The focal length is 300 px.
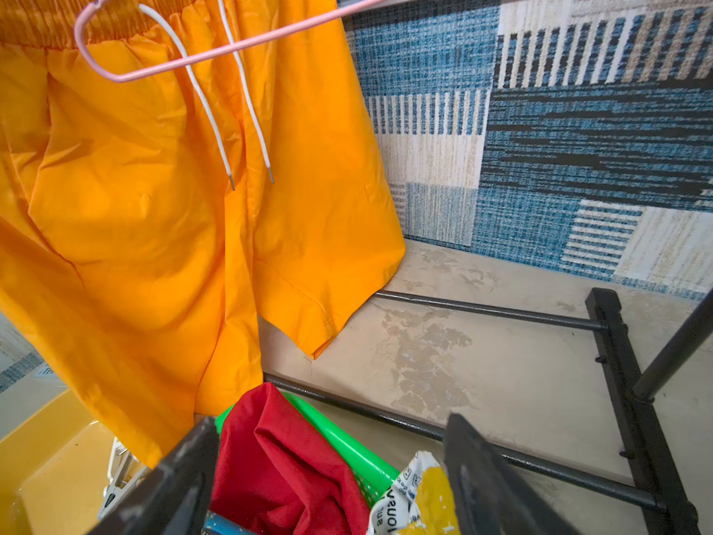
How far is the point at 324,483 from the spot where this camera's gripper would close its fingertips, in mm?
204

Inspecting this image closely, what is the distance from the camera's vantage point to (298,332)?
45.7 centimetres

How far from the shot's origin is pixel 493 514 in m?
0.074

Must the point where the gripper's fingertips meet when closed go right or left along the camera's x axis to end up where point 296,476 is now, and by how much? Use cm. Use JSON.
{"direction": "left", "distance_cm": 4.3}

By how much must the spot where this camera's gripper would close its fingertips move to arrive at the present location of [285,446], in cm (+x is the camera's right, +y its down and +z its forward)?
(-5.4, 9.6, 16.3)

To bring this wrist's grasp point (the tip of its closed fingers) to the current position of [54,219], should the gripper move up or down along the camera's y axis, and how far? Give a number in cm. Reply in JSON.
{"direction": "up", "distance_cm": 9.0}

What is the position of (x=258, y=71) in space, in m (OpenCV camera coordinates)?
(-0.104, -0.193, 0.308)

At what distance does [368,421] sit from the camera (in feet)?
1.217

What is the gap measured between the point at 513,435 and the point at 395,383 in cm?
13.7

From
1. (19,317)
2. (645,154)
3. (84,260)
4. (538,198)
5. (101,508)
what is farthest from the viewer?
(538,198)

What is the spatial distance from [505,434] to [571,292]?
246mm

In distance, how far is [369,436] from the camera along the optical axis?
0.358 m

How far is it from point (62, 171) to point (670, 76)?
0.627 meters

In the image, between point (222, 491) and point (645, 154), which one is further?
point (645, 154)

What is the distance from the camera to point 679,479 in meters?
0.289

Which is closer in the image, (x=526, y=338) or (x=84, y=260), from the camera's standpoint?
(x=84, y=260)

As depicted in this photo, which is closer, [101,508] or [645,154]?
[101,508]

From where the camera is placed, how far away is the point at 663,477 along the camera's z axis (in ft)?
0.953

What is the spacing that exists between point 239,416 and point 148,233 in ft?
0.657

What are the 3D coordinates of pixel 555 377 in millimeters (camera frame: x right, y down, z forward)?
(238, 124, 388)

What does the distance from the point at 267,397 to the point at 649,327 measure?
484 mm

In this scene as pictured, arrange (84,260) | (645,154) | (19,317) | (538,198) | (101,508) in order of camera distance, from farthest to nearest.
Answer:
(538,198) > (645,154) > (101,508) > (84,260) > (19,317)

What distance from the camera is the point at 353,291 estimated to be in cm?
50.5

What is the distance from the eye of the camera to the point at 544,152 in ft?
1.511

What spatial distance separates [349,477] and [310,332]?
0.228 m

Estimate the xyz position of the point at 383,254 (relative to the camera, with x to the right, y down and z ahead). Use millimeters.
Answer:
(44, -22, 528)

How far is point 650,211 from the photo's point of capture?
1.446 feet
